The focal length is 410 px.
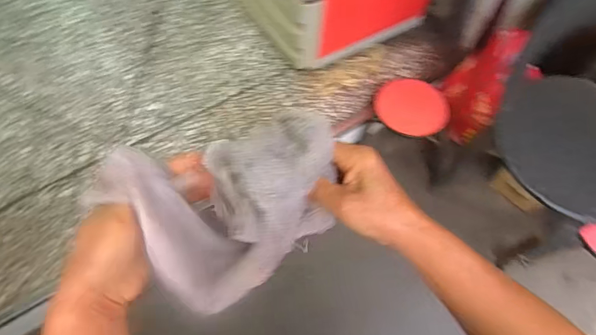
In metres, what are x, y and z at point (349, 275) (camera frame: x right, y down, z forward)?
(0.146, 0.306, 1.173)

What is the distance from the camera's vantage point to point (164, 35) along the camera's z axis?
1.373 metres

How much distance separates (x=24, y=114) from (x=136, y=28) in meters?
0.433

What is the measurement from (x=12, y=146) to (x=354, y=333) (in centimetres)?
110.5

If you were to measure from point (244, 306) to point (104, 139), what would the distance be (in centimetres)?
63.5

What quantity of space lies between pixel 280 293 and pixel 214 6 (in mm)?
967

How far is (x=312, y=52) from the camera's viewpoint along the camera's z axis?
1204 millimetres

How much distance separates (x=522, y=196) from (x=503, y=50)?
43.7cm

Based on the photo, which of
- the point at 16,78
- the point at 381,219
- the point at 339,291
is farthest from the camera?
the point at 16,78

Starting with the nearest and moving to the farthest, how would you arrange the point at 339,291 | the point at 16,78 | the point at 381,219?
the point at 381,219, the point at 339,291, the point at 16,78

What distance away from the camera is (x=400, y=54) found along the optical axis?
1.334 m

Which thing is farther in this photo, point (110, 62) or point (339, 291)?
point (110, 62)

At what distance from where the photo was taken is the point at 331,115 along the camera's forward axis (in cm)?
130.6

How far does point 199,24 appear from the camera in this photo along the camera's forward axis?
4.550 feet

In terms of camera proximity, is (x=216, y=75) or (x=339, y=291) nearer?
(x=339, y=291)

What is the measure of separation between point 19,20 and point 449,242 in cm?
152.3

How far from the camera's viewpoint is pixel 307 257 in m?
1.183

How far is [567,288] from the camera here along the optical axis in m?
1.186

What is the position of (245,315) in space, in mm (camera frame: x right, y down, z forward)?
(-145, 406, 1127)

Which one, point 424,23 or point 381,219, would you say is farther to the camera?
point 424,23

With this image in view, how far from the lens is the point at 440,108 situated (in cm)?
115.3

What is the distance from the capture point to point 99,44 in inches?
52.67

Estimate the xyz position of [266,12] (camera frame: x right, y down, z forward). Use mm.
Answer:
(-95, -468, 1247)
